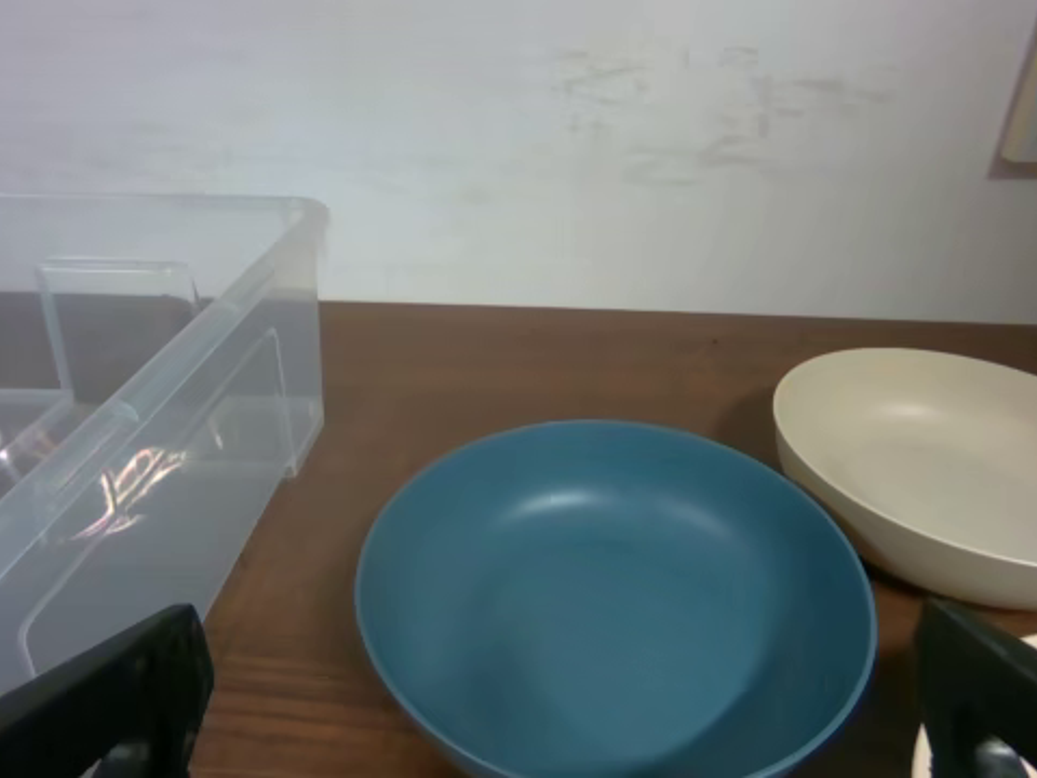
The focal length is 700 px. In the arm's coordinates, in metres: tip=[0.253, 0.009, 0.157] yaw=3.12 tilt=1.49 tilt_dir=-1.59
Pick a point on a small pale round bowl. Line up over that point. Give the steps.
Small pale round bowl: at (1005, 493)
Spot straight below the gripper: below the image
Offset right in the image: about 0.268 m
Offset up in the image: about 0.256 m
Image right, in the arm's axes = (cos(yaw), sin(yaw)) = (cos(3.12), sin(3.12)) = (-1.000, 0.022)
Image up, in the arm's axes = (-sin(yaw), cos(yaw)) = (-0.022, -1.000)
Move = offset right * image right + offset up * image up = 0.268 * (-1.000, 0.022) + 0.256 * (-0.022, -1.000) = (-0.274, -0.250) m
Target = tip + move = (0.253, 0.009) + (-0.274, -0.250) = (-0.021, -0.241) m
Distance to move = sqrt((-0.274)^2 + (-0.250)^2) = 0.371 m
Lined up to begin with (within 0.02 m)? 0.371 >= 0.02, so no
